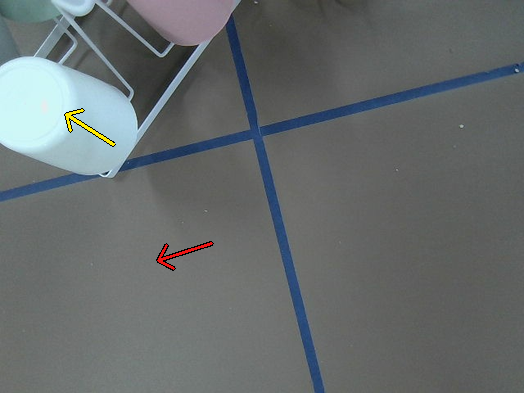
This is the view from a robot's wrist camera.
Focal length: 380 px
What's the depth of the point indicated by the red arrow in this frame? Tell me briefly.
Maybe 38 cm.
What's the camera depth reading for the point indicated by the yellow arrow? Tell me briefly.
22 cm, roughly.
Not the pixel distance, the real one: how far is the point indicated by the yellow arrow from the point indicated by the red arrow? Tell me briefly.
Around 19 cm.
